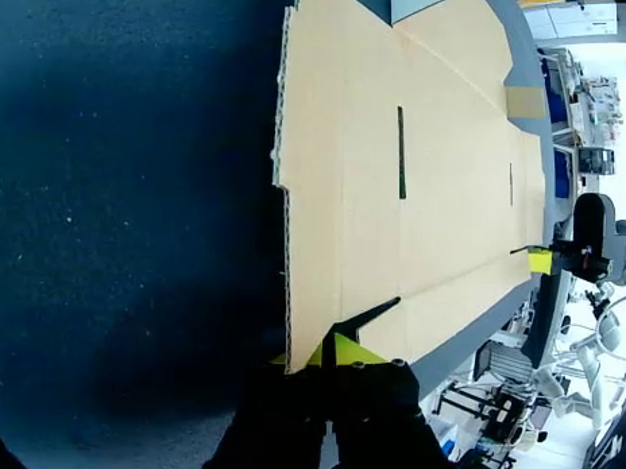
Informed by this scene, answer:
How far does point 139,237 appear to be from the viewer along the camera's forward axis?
0.219 feet

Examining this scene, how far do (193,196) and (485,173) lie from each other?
0.194 meters

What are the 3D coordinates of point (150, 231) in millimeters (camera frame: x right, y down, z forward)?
(-44, -1, 68)

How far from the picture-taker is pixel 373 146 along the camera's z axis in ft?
0.354

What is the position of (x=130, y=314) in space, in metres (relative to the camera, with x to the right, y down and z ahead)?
(-0.052, 0.022, 0.066)

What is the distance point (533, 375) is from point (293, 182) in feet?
6.749

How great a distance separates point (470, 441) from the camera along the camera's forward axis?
3.138 m

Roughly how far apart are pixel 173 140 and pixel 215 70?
25 mm

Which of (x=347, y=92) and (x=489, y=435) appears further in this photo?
(x=489, y=435)

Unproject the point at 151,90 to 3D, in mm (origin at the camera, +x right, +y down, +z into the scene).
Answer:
(-46, -40, 63)

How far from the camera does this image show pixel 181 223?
7.4cm

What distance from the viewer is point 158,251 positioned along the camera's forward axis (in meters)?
0.070

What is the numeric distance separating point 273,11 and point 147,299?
10.4 centimetres

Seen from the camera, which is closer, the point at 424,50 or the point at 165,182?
the point at 165,182

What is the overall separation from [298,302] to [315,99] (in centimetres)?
6.2

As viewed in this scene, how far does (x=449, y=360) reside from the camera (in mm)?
187

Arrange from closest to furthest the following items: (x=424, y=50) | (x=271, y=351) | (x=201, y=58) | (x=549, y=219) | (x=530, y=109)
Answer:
(x=201, y=58) < (x=271, y=351) < (x=424, y=50) < (x=530, y=109) < (x=549, y=219)

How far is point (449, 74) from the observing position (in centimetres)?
14.5

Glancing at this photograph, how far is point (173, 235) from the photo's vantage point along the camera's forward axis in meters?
0.072

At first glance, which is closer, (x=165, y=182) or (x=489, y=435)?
(x=165, y=182)

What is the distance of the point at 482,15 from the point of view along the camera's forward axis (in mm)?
193

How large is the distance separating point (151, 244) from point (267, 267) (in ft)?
0.123

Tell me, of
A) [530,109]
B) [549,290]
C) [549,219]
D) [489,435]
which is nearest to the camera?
[530,109]
